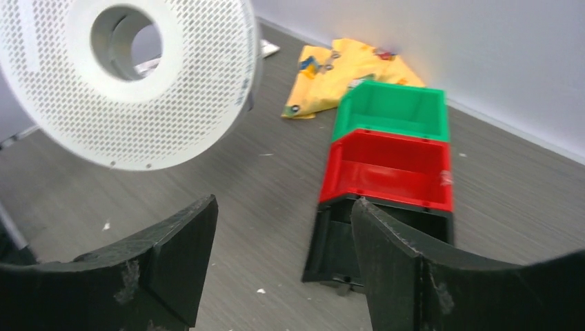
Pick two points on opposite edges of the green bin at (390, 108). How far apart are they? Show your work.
Real size: about 18.4 cm
Edges: (337, 110), (447, 111)
Size in pixels = sqrt((447 - 337)^2 + (111 - 110)^2) = 110 px
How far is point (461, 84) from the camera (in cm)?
60.0
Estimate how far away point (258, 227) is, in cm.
47.3
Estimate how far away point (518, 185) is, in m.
0.50
